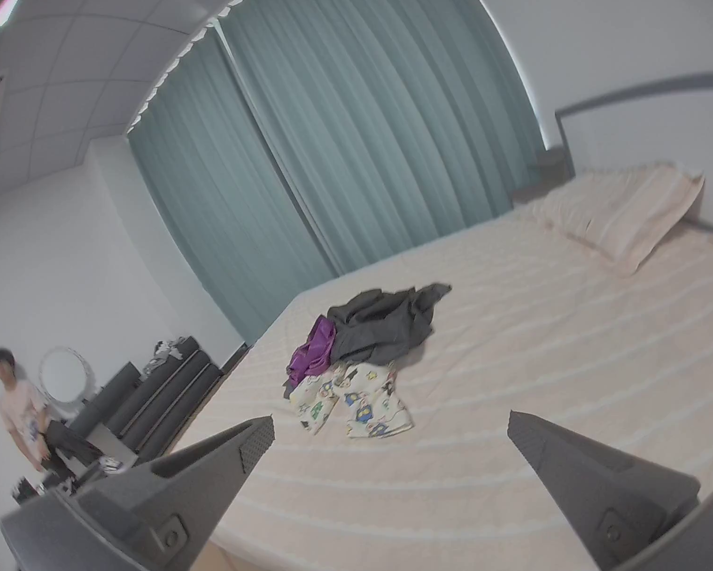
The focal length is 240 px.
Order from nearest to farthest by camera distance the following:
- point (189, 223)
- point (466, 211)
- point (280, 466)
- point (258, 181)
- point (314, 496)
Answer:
point (314, 496) < point (280, 466) < point (466, 211) < point (258, 181) < point (189, 223)

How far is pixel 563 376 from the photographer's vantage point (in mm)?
304

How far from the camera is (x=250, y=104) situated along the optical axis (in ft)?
5.051

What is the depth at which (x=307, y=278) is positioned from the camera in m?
2.137

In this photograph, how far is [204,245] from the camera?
7.437 ft

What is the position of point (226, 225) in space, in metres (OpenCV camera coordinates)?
(-1.206, -0.551, 2.104)

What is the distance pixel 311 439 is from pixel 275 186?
181.1cm

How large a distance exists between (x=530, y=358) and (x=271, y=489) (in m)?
0.594

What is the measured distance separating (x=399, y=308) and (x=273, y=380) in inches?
20.88

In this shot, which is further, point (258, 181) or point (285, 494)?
point (258, 181)

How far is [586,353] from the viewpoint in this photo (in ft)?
1.000

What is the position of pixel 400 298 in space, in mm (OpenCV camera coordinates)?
(133, 38, 731)

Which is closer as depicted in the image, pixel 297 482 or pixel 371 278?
pixel 297 482

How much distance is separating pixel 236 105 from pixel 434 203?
170.7cm

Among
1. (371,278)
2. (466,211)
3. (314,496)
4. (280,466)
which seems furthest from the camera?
(466,211)

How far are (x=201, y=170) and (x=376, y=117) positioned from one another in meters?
1.594

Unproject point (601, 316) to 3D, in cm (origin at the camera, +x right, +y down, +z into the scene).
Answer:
(48.5, 5.6, 33.6)

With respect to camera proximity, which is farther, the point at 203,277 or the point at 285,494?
the point at 203,277

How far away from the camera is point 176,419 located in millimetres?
1764

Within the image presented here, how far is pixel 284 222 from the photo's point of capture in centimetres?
194.0

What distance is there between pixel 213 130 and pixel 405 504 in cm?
250.8

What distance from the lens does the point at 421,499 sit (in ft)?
0.889

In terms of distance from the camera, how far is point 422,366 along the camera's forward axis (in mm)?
527
